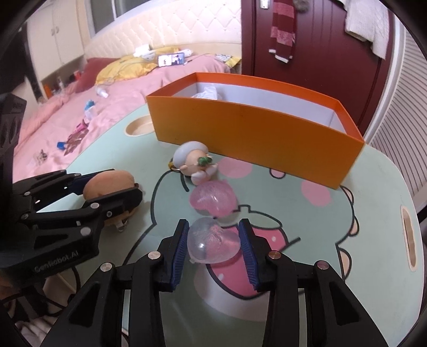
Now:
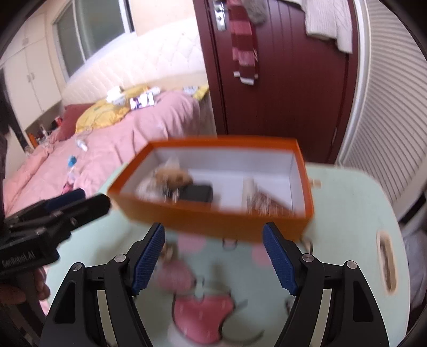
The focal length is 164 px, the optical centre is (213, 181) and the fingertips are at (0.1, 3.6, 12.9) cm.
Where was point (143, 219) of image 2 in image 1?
[178, 142]
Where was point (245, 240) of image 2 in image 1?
[293, 175]
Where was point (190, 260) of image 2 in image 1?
[233, 185]
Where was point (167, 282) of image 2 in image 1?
[206, 202]
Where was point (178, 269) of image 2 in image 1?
[219, 190]
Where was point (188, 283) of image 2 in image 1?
[230, 207]
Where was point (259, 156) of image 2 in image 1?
[302, 105]
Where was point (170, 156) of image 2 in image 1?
[208, 88]
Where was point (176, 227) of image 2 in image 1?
[216, 151]
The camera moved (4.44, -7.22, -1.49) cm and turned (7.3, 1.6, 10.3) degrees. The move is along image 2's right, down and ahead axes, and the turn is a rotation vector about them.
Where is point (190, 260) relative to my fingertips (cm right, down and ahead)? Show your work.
In image 1: (233, 185)
Lens distortion: too large to triangulate
Depth ≈ 17.7 cm
Right of the camera ≈ -2.7 cm
Down from the camera ≈ 9.3 cm
From the fingertips = (right, down, depth) - fingertips = (-2.7, 9.3, 17.7) - (0.1, 3.6, 12.9) = (-2.8, 5.7, 4.8) cm
Would the fingertips close on that exact spot? no
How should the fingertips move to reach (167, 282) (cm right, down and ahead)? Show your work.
In image 1: (206, 202)
Lens distortion: too large to triangulate
Depth ≈ 14.3 cm
Right of the camera ≈ -4.7 cm
Down from the camera ≈ 10.4 cm
From the fingertips = (right, down, depth) - fingertips = (-4.7, 10.4, 14.3) - (0.1, 3.6, 12.9) = (-4.8, 6.8, 1.4) cm
Would the fingertips close on that exact spot? no
